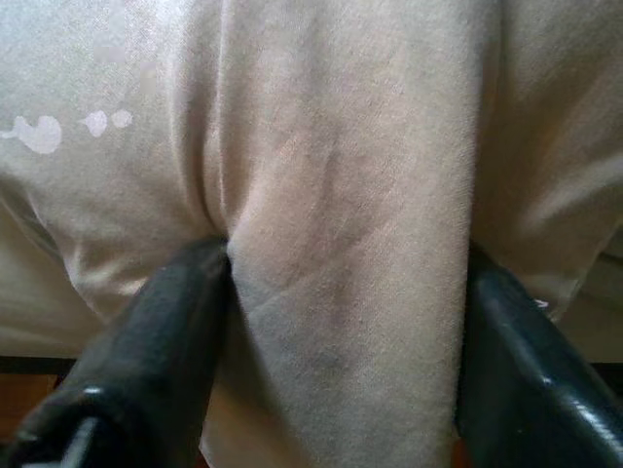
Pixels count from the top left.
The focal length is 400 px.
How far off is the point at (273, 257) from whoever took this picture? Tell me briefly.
Roughly 80 mm.
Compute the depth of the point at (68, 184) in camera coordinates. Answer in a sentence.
The camera is 96 mm from the point at (68, 184).
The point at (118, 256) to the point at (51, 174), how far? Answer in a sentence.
They're about 26 mm apart.
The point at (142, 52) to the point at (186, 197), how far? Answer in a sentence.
The distance is about 34 mm.
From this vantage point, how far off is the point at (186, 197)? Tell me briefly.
Around 90 mm.
